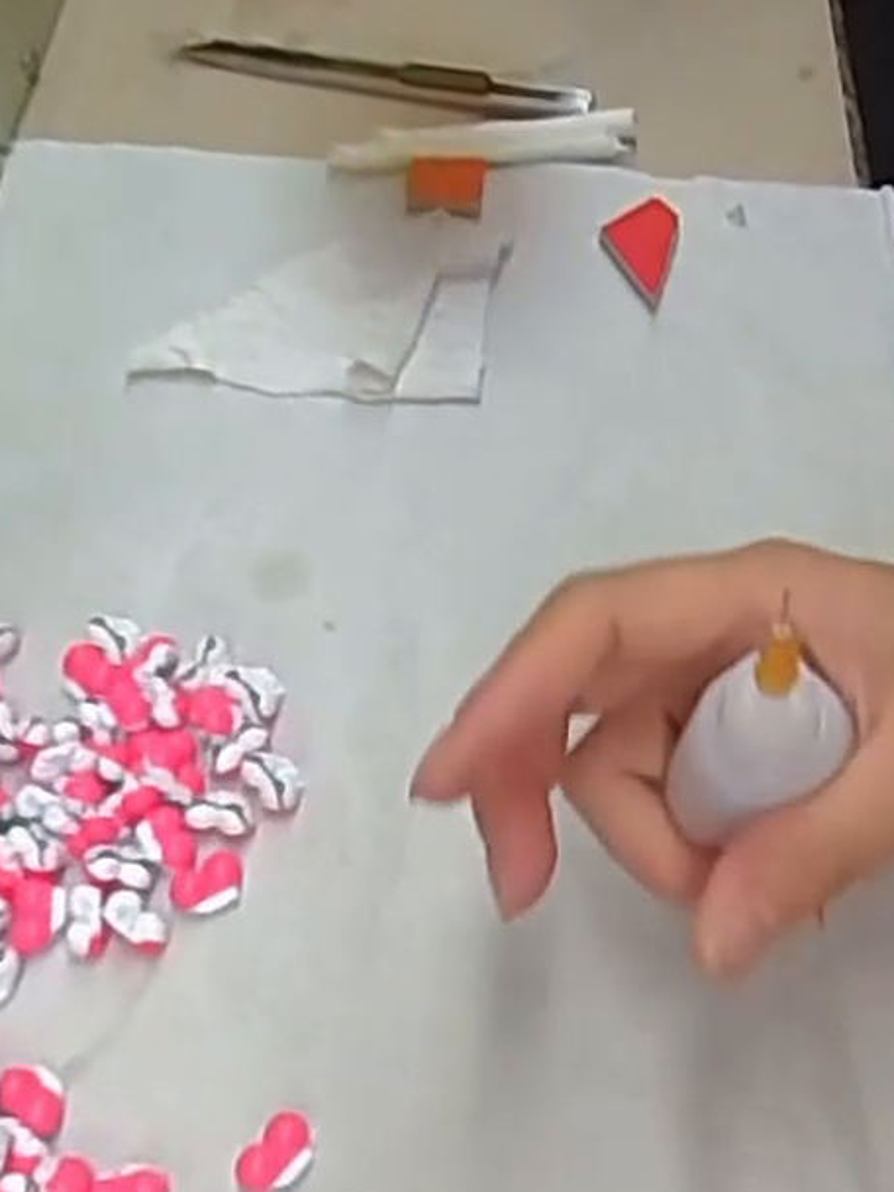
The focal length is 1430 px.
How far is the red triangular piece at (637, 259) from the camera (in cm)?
40.6
